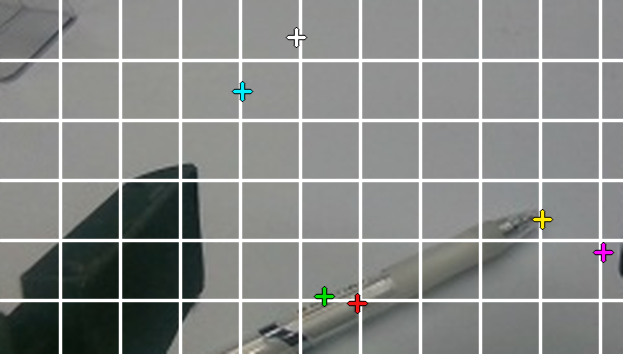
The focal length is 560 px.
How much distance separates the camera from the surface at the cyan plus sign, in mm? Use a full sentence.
The surface at the cyan plus sign has a depth from the camera of 254 mm.

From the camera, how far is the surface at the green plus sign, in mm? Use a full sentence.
The surface at the green plus sign has a depth from the camera of 182 mm.

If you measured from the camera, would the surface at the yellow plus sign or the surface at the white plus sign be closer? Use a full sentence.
Weighing the surface at the yellow plus sign against the surface at the white plus sign for camera distance, the nearer is the surface at the yellow plus sign.

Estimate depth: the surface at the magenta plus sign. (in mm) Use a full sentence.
The distance from the camera to the surface at the magenta plus sign is 168 mm.

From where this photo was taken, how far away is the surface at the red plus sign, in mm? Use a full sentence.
The range from the camera to the surface at the red plus sign is 169 mm.

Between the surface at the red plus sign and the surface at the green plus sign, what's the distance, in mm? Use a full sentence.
The direct distance between the surface at the red plus sign and the surface at the green plus sign works out to 16 mm.

